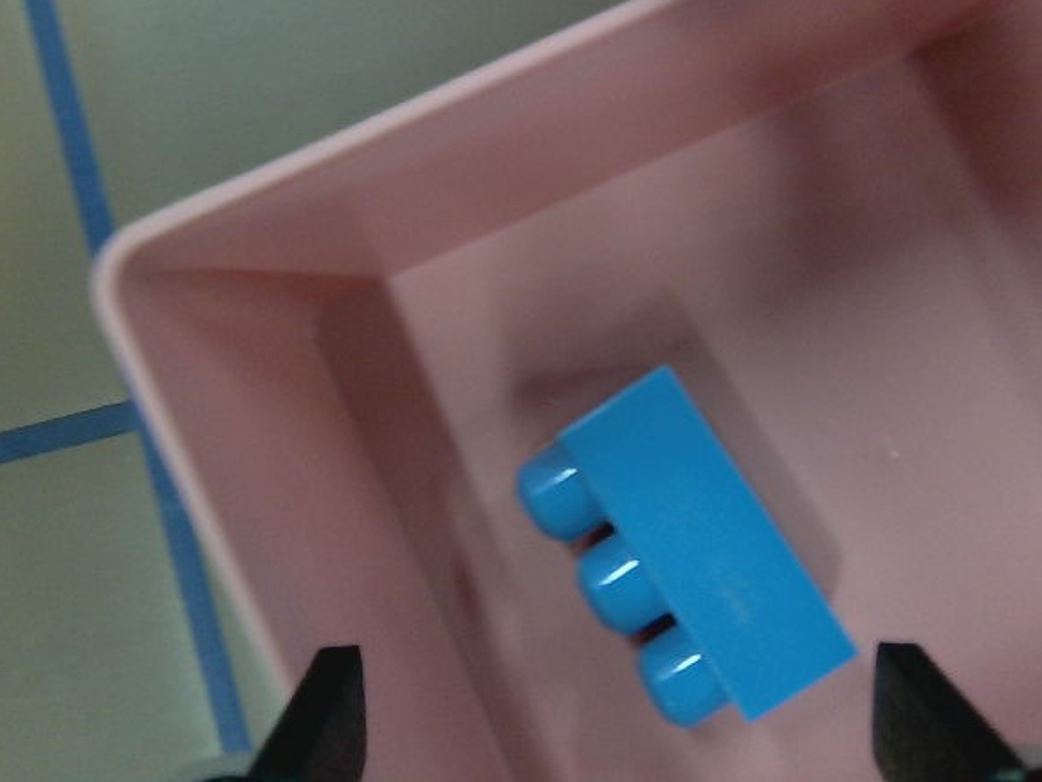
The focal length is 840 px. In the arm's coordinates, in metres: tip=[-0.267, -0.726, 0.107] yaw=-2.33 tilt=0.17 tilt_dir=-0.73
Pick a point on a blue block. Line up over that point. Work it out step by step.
Blue block: at (694, 552)
Going straight down, the gripper lands at: (606, 569)
Offset right in the picture ≈ 0.025 m
Offset up in the picture ≈ 0.006 m
Picture right, in the arm's axes = (cos(yaw), sin(yaw)) = (cos(-2.33), sin(-2.33)) = (-0.688, -0.725)
Picture up, in the arm's axes = (-sin(yaw), cos(yaw)) = (0.725, -0.688)
Move = offset right × picture right + offset up × picture up = 0.025 × (-0.688, -0.725) + 0.006 × (0.725, -0.688) = (-0.013, -0.022) m
Target = tip + move = (-0.267, -0.726) + (-0.013, -0.022) = (-0.280, -0.748) m
Distance to move = √((-0.013)² + (-0.022)²) = 0.026 m
Lined up already (within 0.02 m)? 0.026 ≥ 0.02, so no
